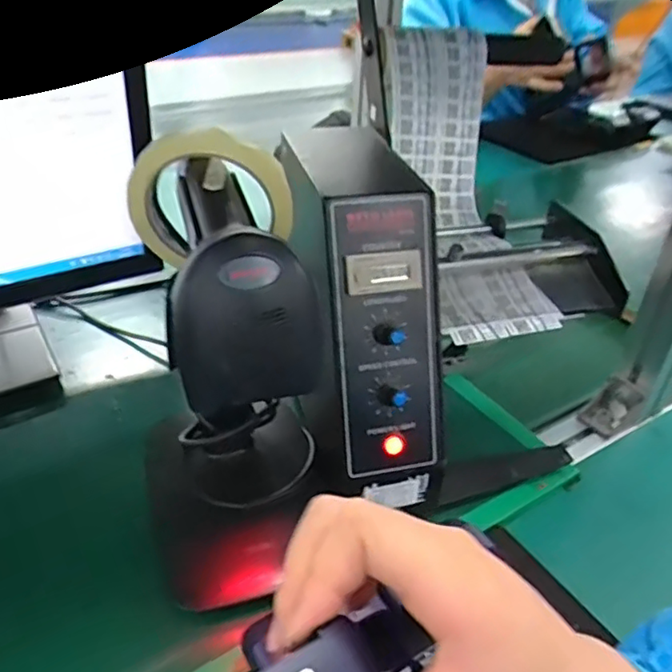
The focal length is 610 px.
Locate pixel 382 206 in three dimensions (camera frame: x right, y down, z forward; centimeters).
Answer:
(2.8, -7.9, 37.2)

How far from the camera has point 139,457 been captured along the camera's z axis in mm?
467

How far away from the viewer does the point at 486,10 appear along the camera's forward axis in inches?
48.76

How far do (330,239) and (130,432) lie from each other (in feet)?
0.792

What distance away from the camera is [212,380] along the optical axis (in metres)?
0.274

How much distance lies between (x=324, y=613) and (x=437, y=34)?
426 millimetres

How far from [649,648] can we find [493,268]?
10.53 inches

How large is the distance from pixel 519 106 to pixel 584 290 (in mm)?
1016

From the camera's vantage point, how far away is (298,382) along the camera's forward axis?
27.8cm

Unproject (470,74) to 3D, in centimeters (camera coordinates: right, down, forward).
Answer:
(10.2, -19.9, 46.6)

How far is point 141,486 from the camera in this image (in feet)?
1.466

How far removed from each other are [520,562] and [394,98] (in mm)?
346

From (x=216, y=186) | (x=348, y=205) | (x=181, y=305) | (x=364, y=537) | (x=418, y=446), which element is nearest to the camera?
(x=364, y=537)

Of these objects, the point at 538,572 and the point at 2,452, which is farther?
the point at 2,452

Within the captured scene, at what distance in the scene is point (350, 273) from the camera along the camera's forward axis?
36.9 centimetres

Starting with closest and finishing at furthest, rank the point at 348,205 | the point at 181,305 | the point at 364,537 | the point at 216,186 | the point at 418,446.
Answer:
the point at 364,537
the point at 181,305
the point at 216,186
the point at 348,205
the point at 418,446

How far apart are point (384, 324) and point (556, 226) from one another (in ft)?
0.679

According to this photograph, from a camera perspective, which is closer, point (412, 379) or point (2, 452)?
point (412, 379)

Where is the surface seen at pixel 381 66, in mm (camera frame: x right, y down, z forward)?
(33, -199, 452)

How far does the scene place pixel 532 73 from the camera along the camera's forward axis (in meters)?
1.037

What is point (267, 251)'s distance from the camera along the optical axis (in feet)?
0.882

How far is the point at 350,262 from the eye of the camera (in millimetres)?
367

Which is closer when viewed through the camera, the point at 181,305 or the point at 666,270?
the point at 181,305
